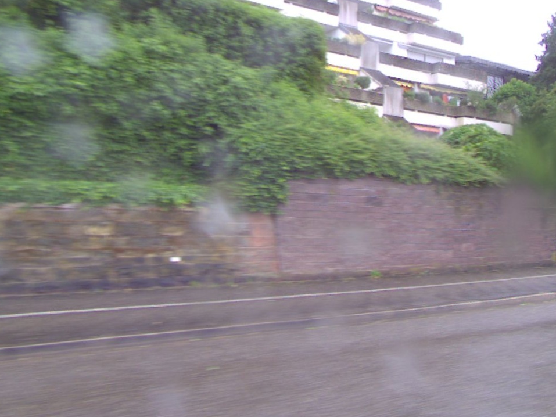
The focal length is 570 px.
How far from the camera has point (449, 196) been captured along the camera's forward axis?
13473mm

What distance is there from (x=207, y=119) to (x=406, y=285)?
15.0ft

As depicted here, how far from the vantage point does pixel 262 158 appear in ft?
34.2

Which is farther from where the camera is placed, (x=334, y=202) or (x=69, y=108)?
(x=334, y=202)

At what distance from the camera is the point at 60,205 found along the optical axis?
8699 mm

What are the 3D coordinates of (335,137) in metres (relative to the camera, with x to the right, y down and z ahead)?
(1.12, -1.35, 11.30)

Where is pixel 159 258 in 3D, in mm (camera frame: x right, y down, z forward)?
(-1991, 807, 9489)

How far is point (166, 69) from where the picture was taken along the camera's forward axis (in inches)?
399

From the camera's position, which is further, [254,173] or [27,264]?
[254,173]

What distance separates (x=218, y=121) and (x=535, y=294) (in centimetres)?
632

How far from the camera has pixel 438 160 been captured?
42.5 ft

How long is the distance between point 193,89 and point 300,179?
259 cm

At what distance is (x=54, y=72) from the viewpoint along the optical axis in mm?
9147

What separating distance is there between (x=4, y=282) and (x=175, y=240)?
8.96 ft

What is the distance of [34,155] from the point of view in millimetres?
9132

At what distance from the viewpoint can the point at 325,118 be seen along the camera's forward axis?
37.6 ft

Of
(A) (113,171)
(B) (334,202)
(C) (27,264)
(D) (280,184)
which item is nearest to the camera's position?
(C) (27,264)

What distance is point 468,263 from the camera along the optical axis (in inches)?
545

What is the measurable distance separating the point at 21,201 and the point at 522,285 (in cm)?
866

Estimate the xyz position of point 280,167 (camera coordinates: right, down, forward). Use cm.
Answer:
(5, -74, 1063)

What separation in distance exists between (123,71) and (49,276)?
3556 millimetres

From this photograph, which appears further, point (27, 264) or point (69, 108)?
point (69, 108)

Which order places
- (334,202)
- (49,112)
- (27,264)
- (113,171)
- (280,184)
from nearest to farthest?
(27,264) < (49,112) < (113,171) < (280,184) < (334,202)
